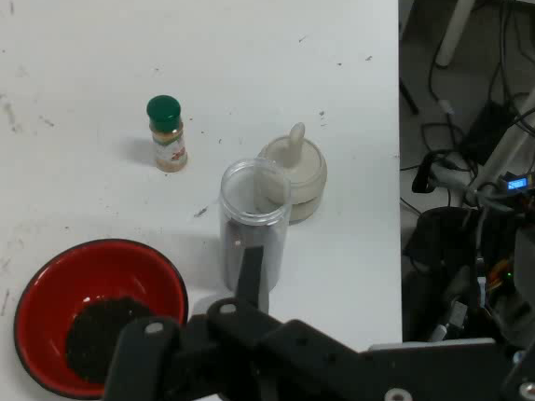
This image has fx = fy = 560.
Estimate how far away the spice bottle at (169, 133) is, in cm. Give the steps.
Physical span ≈ 3.3 cm
Edge pixels: (153, 136), (182, 131)
Span in pixels = √((182 − 153)² + (136 − 131)²) = 29 px
Distance = focal length × physical span / span in pixels = 560 × 3.3 / 29 = 63.7 cm
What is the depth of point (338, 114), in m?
0.769
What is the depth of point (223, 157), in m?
0.712
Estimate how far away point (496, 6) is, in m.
1.767
